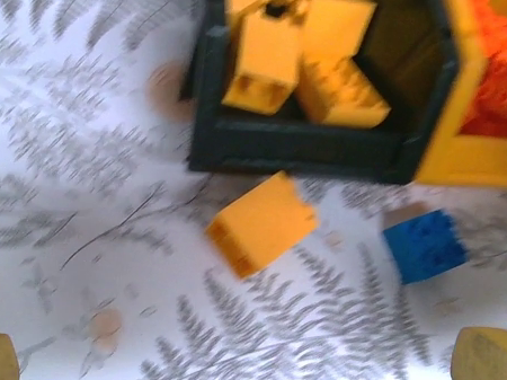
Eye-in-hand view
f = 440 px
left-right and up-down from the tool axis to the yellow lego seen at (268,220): 0.02 meters right / 0.03 meters down.
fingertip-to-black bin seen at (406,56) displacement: 0.09 meters right / 0.04 meters up / 0.16 meters forward.
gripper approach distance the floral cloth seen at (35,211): 0.11 meters.
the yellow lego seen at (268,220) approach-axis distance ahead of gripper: 0.10 meters.
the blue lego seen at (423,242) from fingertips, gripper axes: 0.10 meters right / 0.05 meters down / 0.13 meters forward.
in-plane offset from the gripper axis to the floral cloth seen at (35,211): 0.09 meters left / 0.03 meters down.
